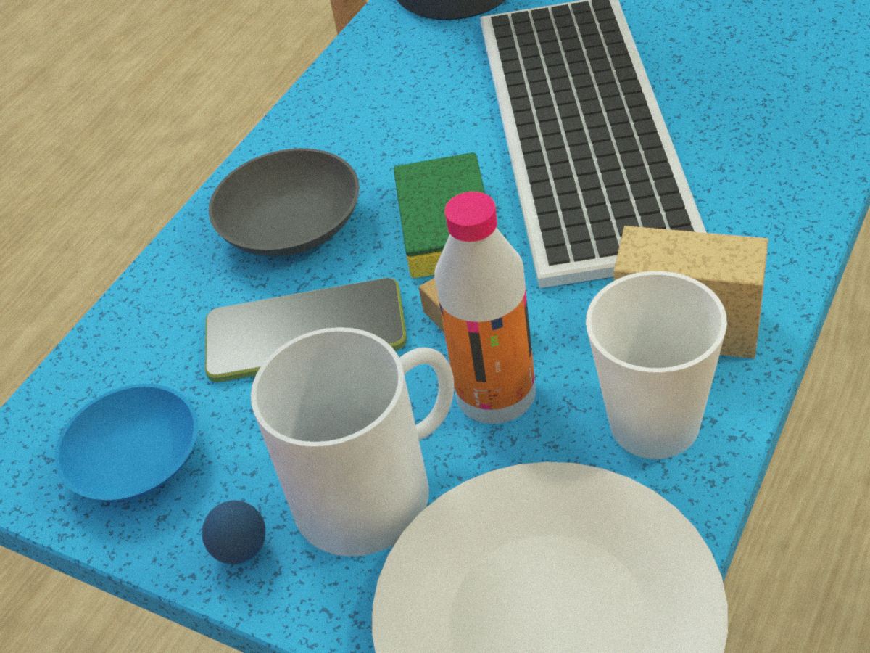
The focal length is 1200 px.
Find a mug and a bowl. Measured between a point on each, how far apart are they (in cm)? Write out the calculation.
Mug: pixel (364, 466), depth ~ 69.1 cm
Bowl: pixel (126, 442), depth ~ 83.6 cm
Difference across the image ~ 17.5 cm
Depth difference = 83.6 - 69.1 = 14.5 cm
Distance = sqrt(difference across the image**2 + depth difference**2) = sqrt(17.5**2 + 14.5**2) = 22.7 cm
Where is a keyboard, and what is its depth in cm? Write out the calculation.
Position in the image: (583, 136)
Edge pixels: (510, 154), (663, 120)
Span in pixels = sqrt((663 - 510)**2 + (154 - 120)**2) = 157 px
True span ~ 13.0 cm
Distance = focal length * true span / span in pixels = 1200 * 13.0 / 157 = 99.4 cm
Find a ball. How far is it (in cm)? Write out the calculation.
Position in the image: (233, 532)
Edge pixels: (211, 555), (256, 510)
Span in pixels = sqrt((256 - 211)**2 + (555 - 510)**2) = 64 px
True span ~ 3.8 cm
Distance = focal length * true span / span in pixels = 1200 * 3.8 / 64 = 71.2 cm
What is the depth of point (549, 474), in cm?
75.4
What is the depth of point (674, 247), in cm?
80.1
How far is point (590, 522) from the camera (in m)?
0.74
